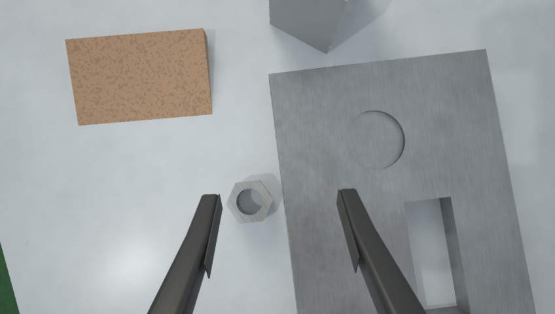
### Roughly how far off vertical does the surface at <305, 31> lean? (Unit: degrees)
0

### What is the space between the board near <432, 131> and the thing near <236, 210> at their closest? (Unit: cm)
0.8

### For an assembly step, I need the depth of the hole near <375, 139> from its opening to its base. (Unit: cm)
0.4

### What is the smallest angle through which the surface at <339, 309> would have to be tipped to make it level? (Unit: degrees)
0

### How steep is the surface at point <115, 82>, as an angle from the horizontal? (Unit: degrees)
11

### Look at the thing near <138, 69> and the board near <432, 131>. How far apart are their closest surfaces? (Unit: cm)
5.1

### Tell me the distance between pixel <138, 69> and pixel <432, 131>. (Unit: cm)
24.7

